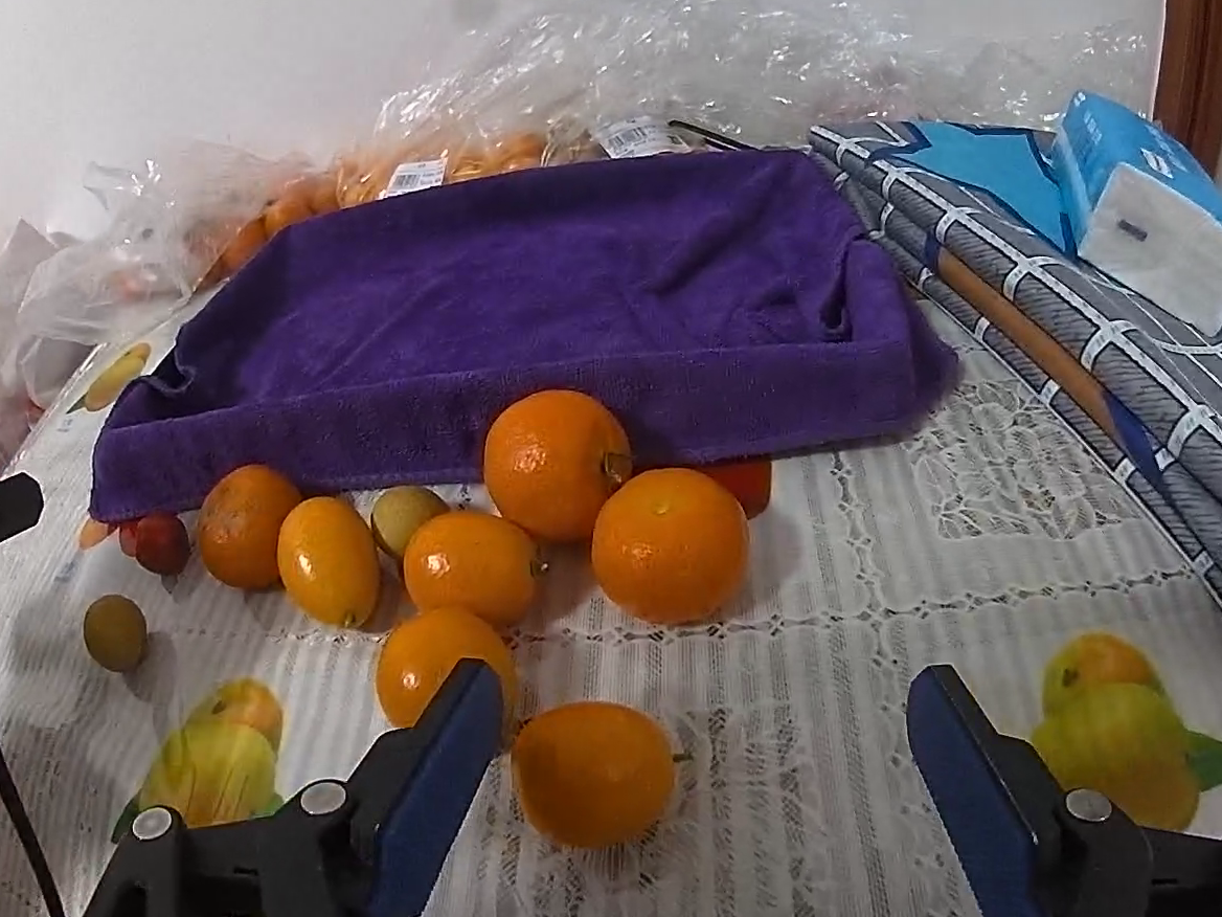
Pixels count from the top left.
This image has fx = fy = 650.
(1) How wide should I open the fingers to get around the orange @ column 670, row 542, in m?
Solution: 0.038 meters
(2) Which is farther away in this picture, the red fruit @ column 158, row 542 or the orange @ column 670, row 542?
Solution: The red fruit
